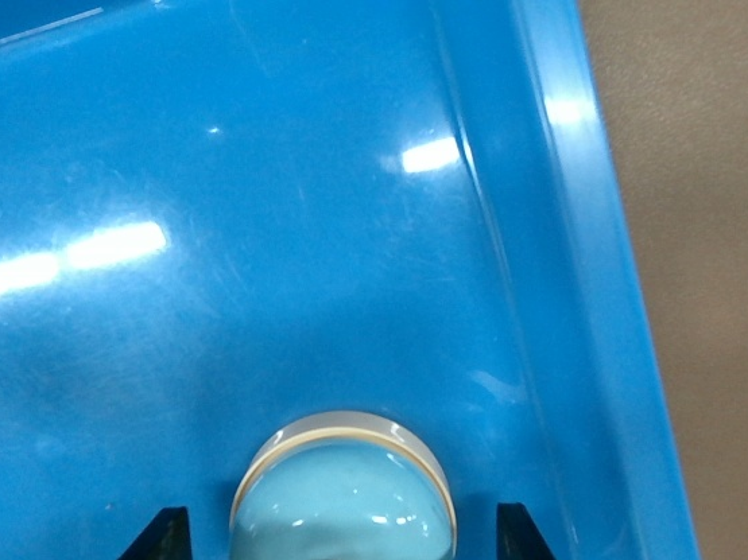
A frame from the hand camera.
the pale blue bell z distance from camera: 0.123 m
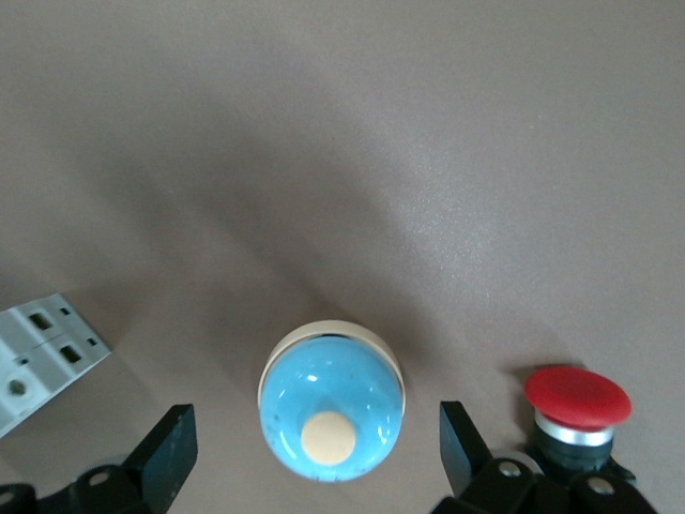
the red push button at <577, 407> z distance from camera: 0.158 m
